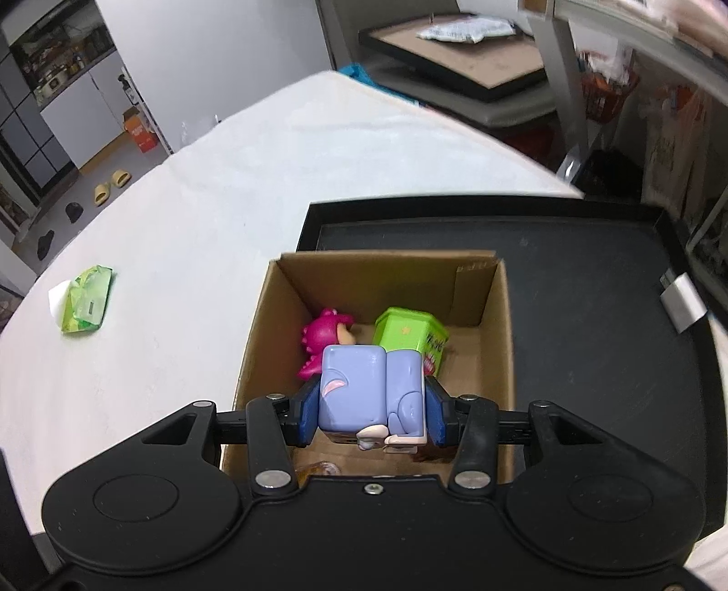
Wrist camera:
nearest to cam (pixel 331,94|the black tray at 592,296):
the black tray at 592,296
lime-green container pixel:
410,334
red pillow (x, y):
not visible
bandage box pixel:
bandage box not visible
open cardboard box pixel:
391,277
